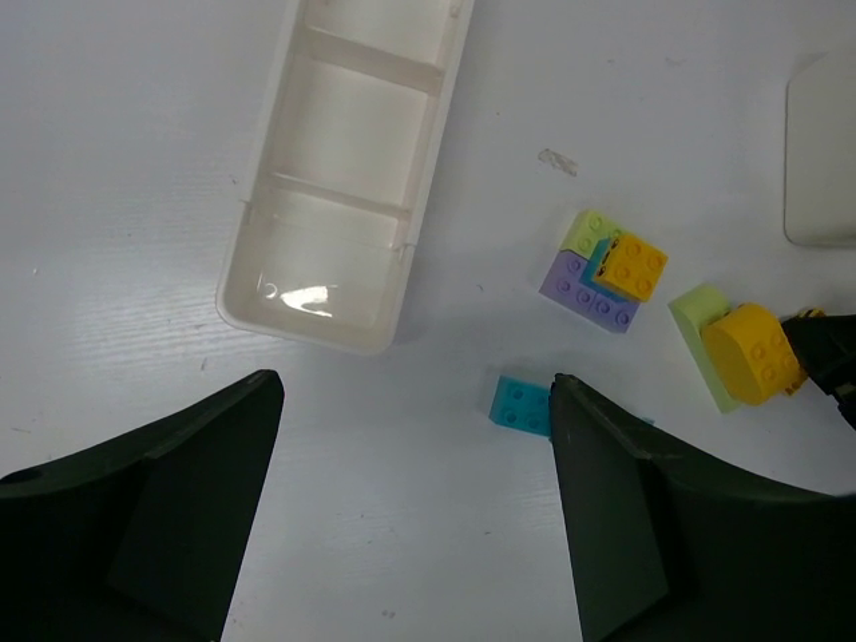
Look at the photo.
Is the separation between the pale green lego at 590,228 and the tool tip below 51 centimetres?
yes
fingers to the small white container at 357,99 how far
Estimated at 25.9 centimetres.
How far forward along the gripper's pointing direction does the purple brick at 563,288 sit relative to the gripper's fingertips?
16.3 centimetres along the approach axis.
